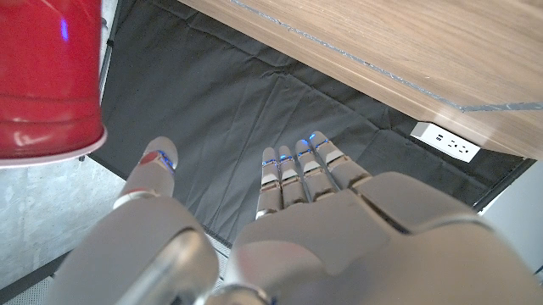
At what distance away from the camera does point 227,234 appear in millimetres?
918

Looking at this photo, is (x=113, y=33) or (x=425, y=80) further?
(x=113, y=33)

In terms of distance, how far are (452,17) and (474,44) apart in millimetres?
44

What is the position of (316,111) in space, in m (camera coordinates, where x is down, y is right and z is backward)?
(-0.156, 0.182, -0.693)

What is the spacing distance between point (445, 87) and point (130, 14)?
1087 millimetres

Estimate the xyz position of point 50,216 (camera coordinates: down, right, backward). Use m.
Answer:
(0.293, -1.172, -1.021)

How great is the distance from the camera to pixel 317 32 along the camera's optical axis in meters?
0.349

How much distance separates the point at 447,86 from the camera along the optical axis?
29.2 cm

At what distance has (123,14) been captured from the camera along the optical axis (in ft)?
2.631

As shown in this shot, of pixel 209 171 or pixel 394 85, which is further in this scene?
pixel 209 171

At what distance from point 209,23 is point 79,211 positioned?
130.6 cm

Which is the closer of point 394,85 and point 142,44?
point 394,85

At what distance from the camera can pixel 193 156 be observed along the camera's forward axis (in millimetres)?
864

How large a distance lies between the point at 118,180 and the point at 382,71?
5.495ft

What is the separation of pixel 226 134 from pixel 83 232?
51.30 inches

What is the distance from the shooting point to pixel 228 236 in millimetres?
920

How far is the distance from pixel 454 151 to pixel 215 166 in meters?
0.826

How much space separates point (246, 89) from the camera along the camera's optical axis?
736 millimetres

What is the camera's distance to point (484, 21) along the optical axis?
0.515 ft

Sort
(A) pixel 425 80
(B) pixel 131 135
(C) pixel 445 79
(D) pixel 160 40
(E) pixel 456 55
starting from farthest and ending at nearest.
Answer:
(B) pixel 131 135 → (D) pixel 160 40 → (A) pixel 425 80 → (C) pixel 445 79 → (E) pixel 456 55

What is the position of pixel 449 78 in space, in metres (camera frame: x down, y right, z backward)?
(-0.103, 0.258, -0.268)

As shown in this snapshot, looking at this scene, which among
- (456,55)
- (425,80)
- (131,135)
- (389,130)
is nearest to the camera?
(456,55)

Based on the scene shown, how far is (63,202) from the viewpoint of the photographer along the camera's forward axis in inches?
41.34
